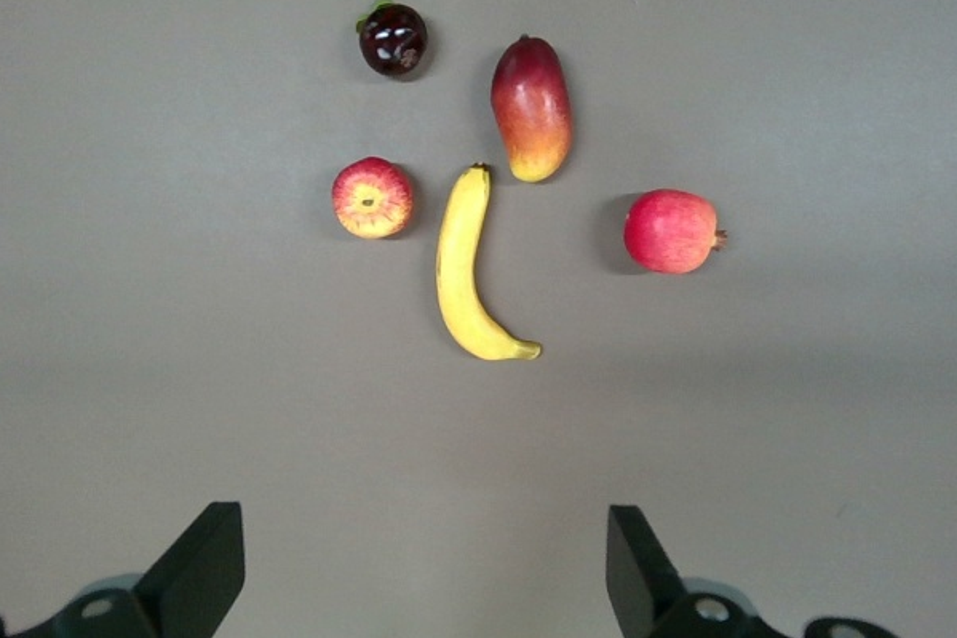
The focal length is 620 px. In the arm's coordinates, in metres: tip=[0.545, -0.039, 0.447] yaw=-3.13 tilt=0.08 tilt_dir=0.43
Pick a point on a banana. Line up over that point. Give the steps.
Banana: pixel (475, 328)
Spot straight below the gripper: (488, 312)
Offset right in the picture ≈ -0.012 m
Offset up in the picture ≈ -0.014 m
Picture right, in the arm's axes = (cos(yaw), sin(yaw)) = (cos(-3.13), sin(-3.13)) = (-1.000, -0.012)
Picture up, in the arm's axes = (-sin(yaw), cos(yaw)) = (0.012, -1.000)
Move = offset right * picture right + offset up * picture up = -0.012 * (-1.000, -0.012) + (-0.014) * (0.012, -1.000) = (0.012, 0.014) m
New position = tip + move = (0.545, -0.039) + (0.012, 0.014) = (0.557, -0.025) m
Length of the move = sqrt(0.012^2 + 0.014^2) = 0.018 m
Lined up already (within 0.02 m)? 0.018 < 0.02, so yes
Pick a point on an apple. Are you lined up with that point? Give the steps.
Apple: pixel (371, 192)
Spot straight below the gripper: (488, 312)
Offset right in the picture ≈ -0.099 m
Offset up in the picture ≈ 0.113 m
Picture right, in the arm's axes = (cos(yaw), sin(yaw)) = (cos(-3.13), sin(-3.13)) = (-1.000, -0.012)
Picture up, in the arm's axes = (-sin(yaw), cos(yaw)) = (0.012, -1.000)
Move = offset right * picture right + offset up * picture up = -0.099 * (-1.000, -0.012) + 0.113 * (0.012, -1.000) = (0.100, -0.112) m
New position = tip + move = (0.545, -0.039) + (0.100, -0.112) = (0.645, -0.151) m
Length of the move = sqrt(0.100^2 + (-0.112)^2) = 0.150 m
Lined up (within 0.02 m)? 0.150 >= 0.02, so no
